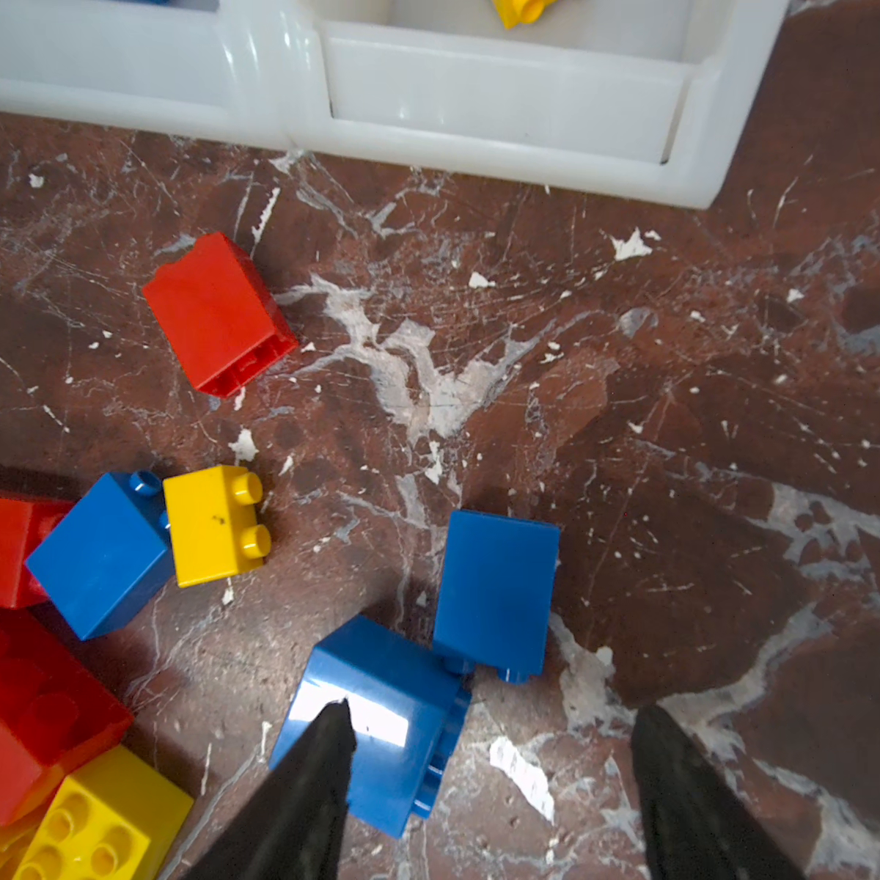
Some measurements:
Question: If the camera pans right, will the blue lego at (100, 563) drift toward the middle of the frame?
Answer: No

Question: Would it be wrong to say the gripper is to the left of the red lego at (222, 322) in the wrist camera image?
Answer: Yes

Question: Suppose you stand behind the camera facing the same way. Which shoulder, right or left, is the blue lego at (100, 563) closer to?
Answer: Left

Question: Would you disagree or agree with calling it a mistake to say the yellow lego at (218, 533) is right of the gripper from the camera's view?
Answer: Agree

